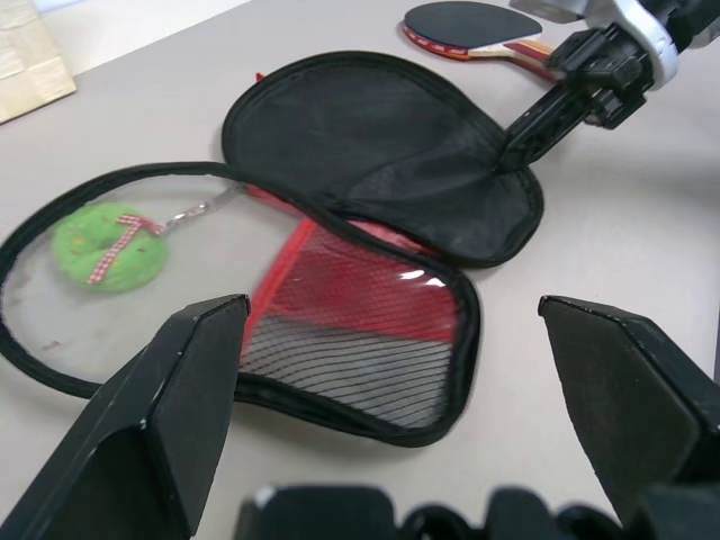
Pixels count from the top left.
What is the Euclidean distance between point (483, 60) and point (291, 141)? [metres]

0.234 meters

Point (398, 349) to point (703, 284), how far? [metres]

0.187 meters

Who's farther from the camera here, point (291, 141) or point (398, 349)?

Point (291, 141)

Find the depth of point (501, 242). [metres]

0.274 meters

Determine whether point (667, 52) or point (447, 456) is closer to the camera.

Point (447, 456)

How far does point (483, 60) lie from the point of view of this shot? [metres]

0.442 meters

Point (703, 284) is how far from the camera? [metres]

0.257 meters

